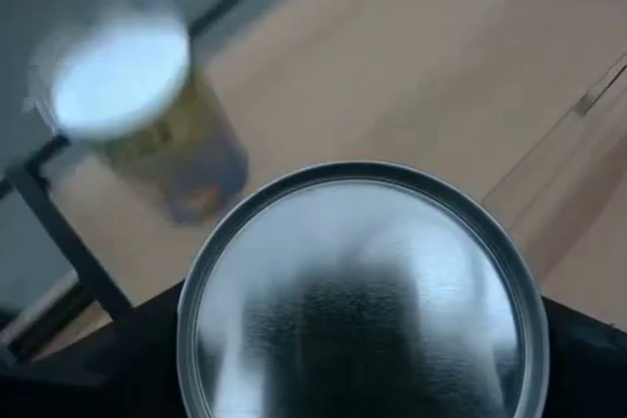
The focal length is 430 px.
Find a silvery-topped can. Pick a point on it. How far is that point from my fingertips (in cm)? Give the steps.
Where the fingertips would meet: at (352, 299), depth ≈ 11.0 cm
Silvery-topped can: at (121, 93), depth ≈ 16.8 cm
Forward = object depth - fingertip depth = 16.8 - 11.0 = 5.8 cm
Right of the fingertips ≈ -8.5 cm
Down from the fingertips ≈ -7.0 cm
Total distance = sqrt(forward^2 + right^2 + down^2) = sqrt(5.8^2 + (-8.5)^2 + (-7.0)^2) = 12.4 cm
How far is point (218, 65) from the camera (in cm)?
28.9
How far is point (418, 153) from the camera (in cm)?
25.2
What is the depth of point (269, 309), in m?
0.088
